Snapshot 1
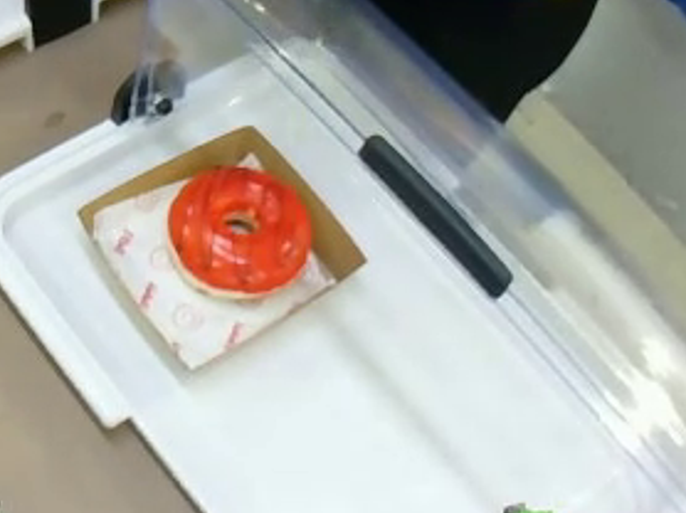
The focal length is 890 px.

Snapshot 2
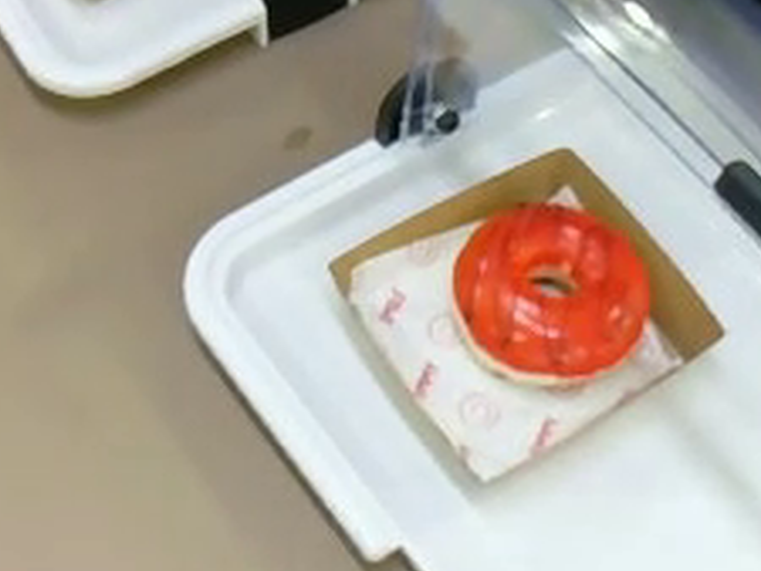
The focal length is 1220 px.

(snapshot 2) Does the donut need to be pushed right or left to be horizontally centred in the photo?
Left
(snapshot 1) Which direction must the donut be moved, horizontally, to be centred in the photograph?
Right
